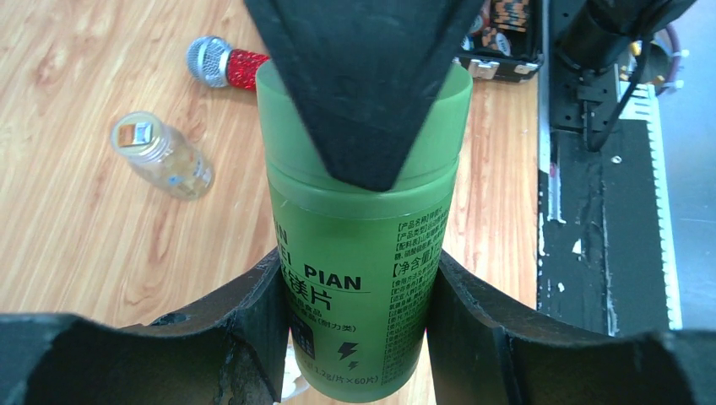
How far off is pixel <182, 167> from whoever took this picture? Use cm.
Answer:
roughly 31.4 centimetres
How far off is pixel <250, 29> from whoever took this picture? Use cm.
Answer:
roughly 42.8 centimetres
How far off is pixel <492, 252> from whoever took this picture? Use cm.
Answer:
roughly 35.0 centimetres
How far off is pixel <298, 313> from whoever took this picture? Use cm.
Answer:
roughly 10.7 centimetres
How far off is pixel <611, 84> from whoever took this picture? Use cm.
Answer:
roughly 39.8 centimetres
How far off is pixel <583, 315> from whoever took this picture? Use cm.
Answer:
roughly 33.2 centimetres
